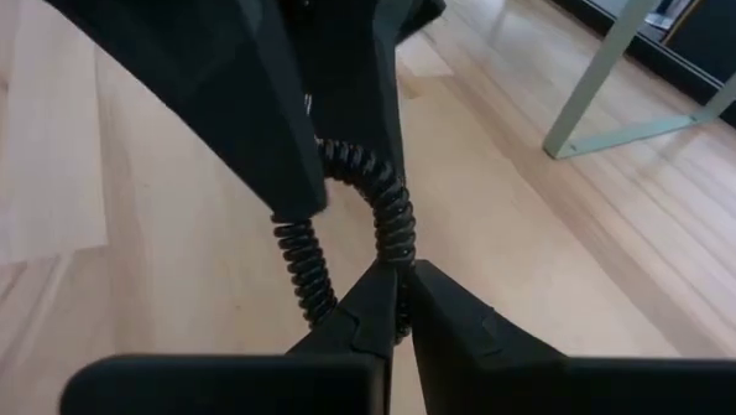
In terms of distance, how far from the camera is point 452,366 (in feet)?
0.223

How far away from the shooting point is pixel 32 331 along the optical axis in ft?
0.524

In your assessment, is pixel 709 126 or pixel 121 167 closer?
pixel 121 167

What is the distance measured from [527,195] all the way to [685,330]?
113 mm

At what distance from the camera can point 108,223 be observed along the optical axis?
0.197m

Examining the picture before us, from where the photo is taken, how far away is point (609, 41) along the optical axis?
0.240 meters

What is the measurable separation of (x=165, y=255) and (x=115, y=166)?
0.226ft

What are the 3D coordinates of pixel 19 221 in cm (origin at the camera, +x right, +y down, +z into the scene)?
(-16.6, 0.6, 18.9)

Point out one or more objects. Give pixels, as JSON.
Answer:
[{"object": "black coiled band", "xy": [392, 222]}]

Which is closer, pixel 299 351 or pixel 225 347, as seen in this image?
pixel 299 351

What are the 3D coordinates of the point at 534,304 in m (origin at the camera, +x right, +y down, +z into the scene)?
(0.088, 0.051, 0.211)

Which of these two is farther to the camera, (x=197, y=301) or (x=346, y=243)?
(x=346, y=243)

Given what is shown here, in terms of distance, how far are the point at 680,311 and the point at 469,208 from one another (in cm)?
13.2

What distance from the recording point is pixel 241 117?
0.265ft

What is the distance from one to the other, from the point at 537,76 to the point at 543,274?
9.17 inches

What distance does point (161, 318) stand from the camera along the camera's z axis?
0.172 m

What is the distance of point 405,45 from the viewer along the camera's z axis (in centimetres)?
37.2

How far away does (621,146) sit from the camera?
0.327 m
